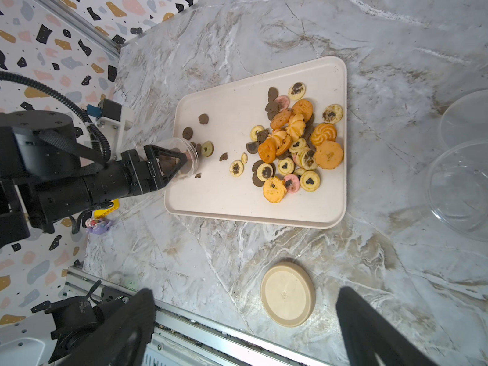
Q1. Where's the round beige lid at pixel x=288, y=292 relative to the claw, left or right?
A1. Right

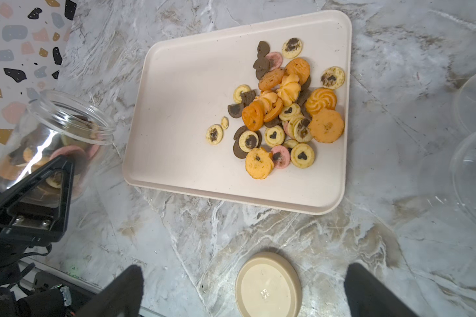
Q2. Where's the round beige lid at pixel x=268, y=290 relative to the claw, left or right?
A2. Right

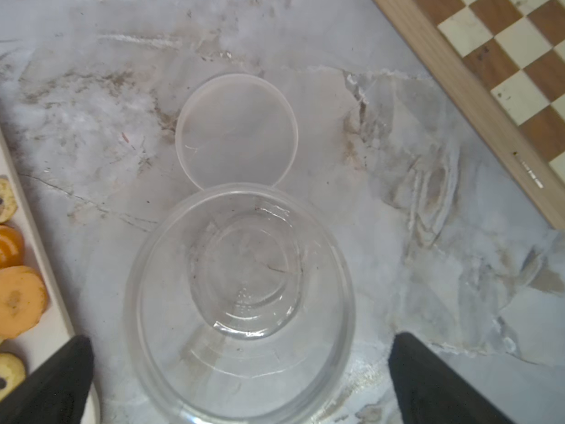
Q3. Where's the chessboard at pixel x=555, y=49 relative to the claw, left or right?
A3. Right

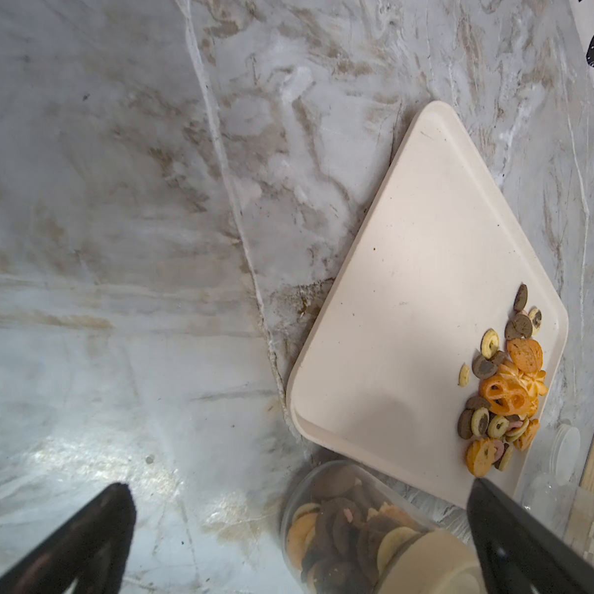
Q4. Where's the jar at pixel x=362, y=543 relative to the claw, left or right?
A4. Right

